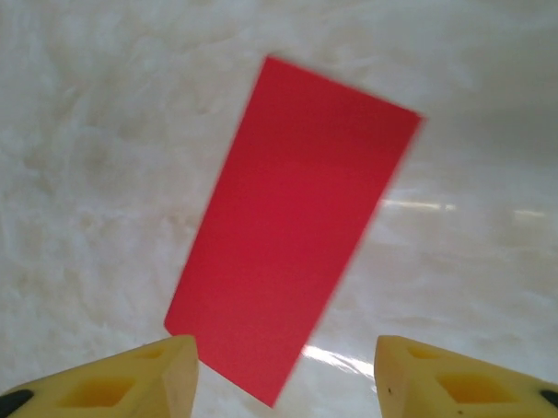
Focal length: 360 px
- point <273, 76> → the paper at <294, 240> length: 9 cm
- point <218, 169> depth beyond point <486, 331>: 6 cm
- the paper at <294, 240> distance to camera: 21 cm
